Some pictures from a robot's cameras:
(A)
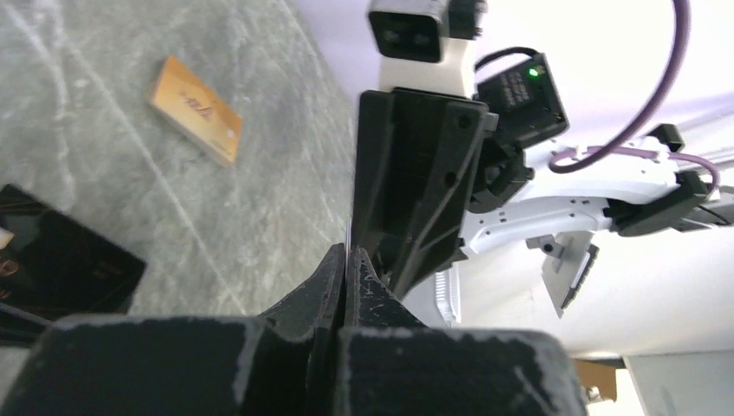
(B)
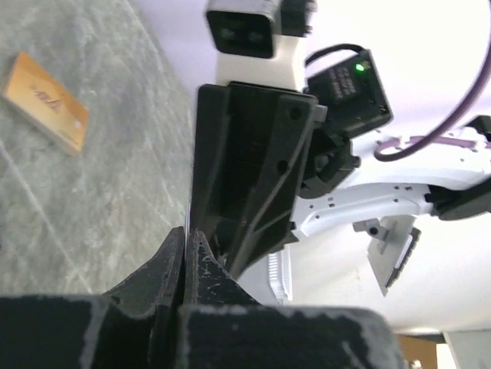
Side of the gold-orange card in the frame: left.
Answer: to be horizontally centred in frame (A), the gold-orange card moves right.
